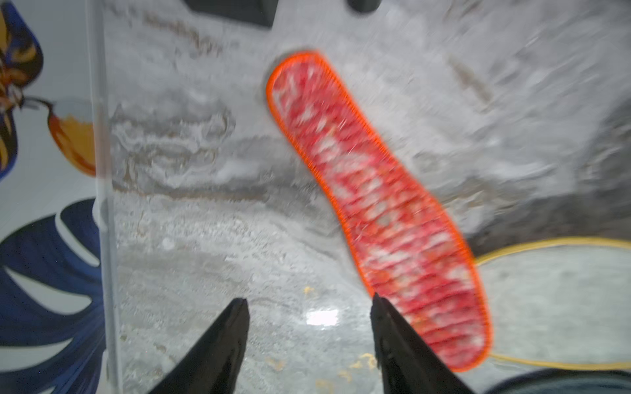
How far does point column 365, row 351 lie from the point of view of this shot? approximately 17.6cm
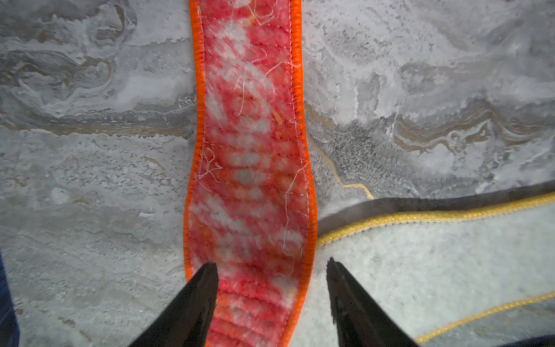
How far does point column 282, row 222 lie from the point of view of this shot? approximately 11.4cm
